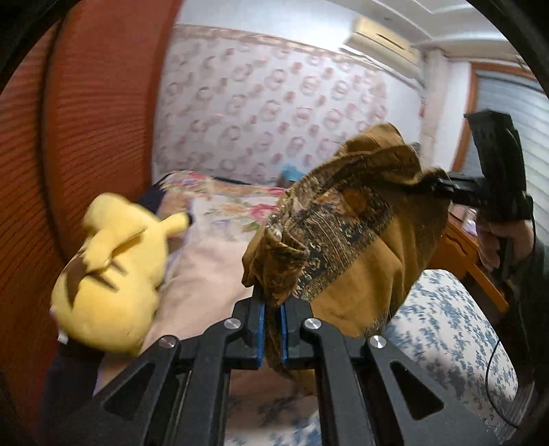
Q: How far is point (415, 302) from where the picture was taken (m)?
A: 0.34
Q: depth of point (185, 128)
In m, please.
A: 1.71
Q: What's the depth of point (215, 151) in this frame (m)?
A: 1.87
Q: Relative to point (380, 205), how far back does point (125, 266) sit (m)?
A: 0.19
